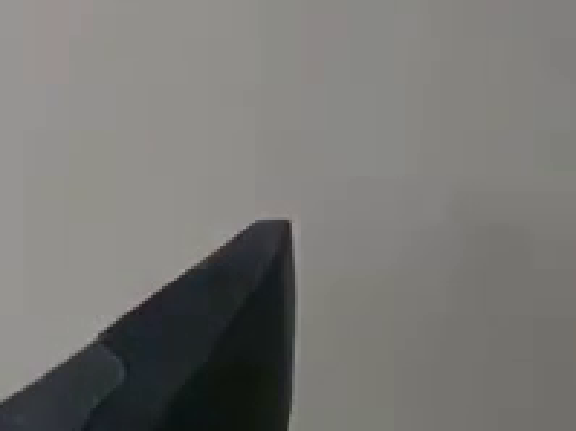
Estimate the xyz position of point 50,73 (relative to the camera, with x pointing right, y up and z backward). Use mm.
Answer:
(-50, 30, -199)

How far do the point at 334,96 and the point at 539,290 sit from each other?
0.173 ft

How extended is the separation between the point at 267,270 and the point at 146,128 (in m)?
0.104

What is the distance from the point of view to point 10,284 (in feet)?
0.641

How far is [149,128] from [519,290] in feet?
0.260

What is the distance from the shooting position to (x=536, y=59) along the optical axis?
0.169 m

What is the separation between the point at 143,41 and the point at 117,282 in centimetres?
4.9

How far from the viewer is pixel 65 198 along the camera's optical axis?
7.64 inches

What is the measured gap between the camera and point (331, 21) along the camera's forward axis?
0.596 feet

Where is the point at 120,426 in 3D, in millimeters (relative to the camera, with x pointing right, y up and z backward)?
(-11, -14, -65)

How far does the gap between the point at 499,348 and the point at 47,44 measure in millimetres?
111

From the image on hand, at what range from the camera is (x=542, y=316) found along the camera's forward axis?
0.537ft

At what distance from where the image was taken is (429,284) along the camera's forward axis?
0.170 m

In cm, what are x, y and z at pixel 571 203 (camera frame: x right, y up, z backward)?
(5.0, 0.2, -16.4)

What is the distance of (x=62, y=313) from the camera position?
191 mm

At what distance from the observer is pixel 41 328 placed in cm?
19.2

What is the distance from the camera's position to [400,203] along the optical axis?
0.173 meters
